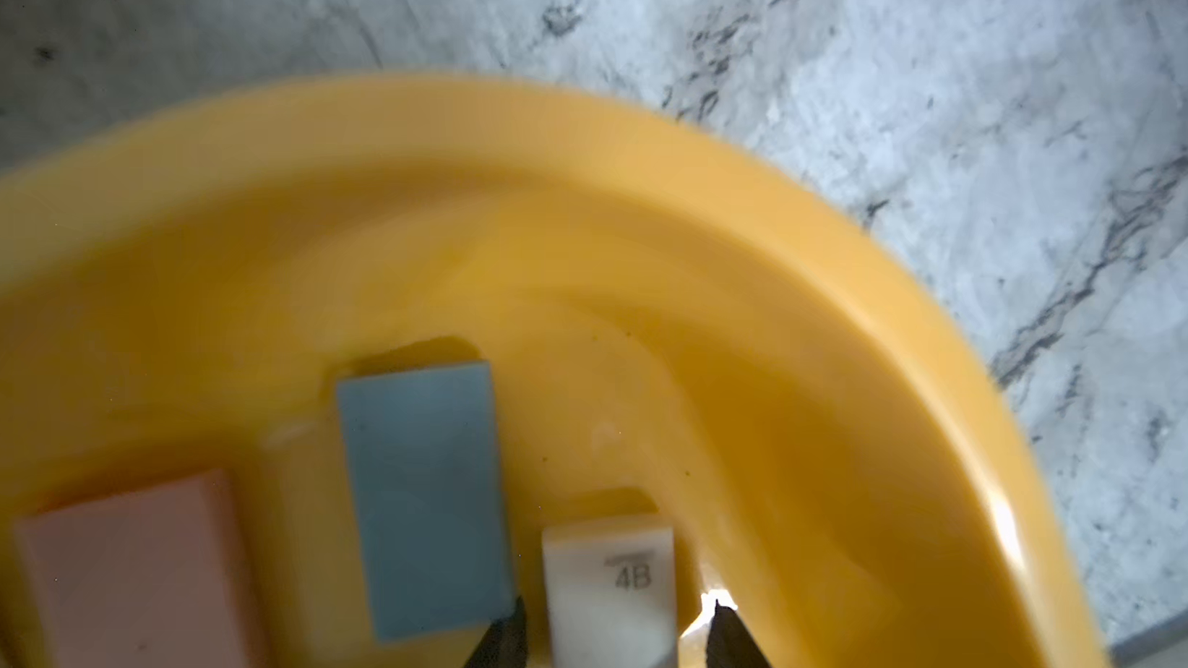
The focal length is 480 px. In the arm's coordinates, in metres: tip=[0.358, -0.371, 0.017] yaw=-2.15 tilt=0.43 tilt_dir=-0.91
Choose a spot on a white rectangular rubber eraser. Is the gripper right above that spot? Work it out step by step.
White rectangular rubber eraser: at (613, 656)
Spot straight below the gripper: (607, 630)
Gap right in the image ≈ -0.001 m
Gap up in the image ≈ 0.004 m
Image right, in the arm's axes = (cos(yaw), sin(yaw)) = (cos(-2.15), sin(-2.15)) = (-0.547, -0.837)
Image up, in the arm's axes = (-sin(yaw), cos(yaw)) = (0.837, -0.547)
Move = gap right × image right + gap up × image up = -0.001 × (-0.547, -0.837) + 0.004 × (0.837, -0.547) = (0.004, -0.001) m
Goal = tip + move = (0.358, -0.371) + (0.004, -0.001) = (0.362, -0.372) m
Length of the move = √(0.004² + (-0.001)²) = 0.004 m
Lined up (within 0.02 m)? 0.004 < 0.02, so yes
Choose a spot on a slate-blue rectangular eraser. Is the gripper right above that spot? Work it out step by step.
Slate-blue rectangular eraser: at (422, 499)
Spot straight below the gripper: (607, 630)
Gap right in the image ≈ -0.032 m
Gap up in the image ≈ 0.029 m
Image right, in the arm's axes = (cos(yaw), sin(yaw)) = (cos(-2.15), sin(-2.15)) = (-0.547, -0.837)
Image up, in the arm's axes = (-sin(yaw), cos(yaw)) = (0.837, -0.547)
Move = gap right × image right + gap up × image up = -0.032 × (-0.547, -0.837) + 0.029 × (0.837, -0.547) = (0.042, 0.011) m
Goal = tip + move = (0.358, -0.371) + (0.042, 0.011) = (0.400, -0.360) m
Length of the move = √(0.042² + 0.011²) = 0.043 m
Lined up (within 0.02 m)? 0.043 ≥ 0.02, so no
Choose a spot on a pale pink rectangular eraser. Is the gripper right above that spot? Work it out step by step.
Pale pink rectangular eraser: at (139, 627)
Spot straight below the gripper: (607, 630)
Gap right in the image ≈ -0.073 m
Gap up in the image ≈ 0.013 m
Image right, in the arm's axes = (cos(yaw), sin(yaw)) = (cos(-2.15), sin(-2.15)) = (-0.547, -0.837)
Image up, in the arm's axes = (-sin(yaw), cos(yaw)) = (0.837, -0.547)
Move = gap right × image right + gap up × image up = -0.073 × (-0.547, -0.837) + 0.013 × (0.837, -0.547) = (0.051, 0.054) m
Goal = tip + move = (0.358, -0.371) + (0.051, 0.054) = (0.409, -0.317) m
Length of the move = √(0.051² + 0.054²) = 0.074 m
Lined up (within 0.02 m)? 0.074 ≥ 0.02, so no
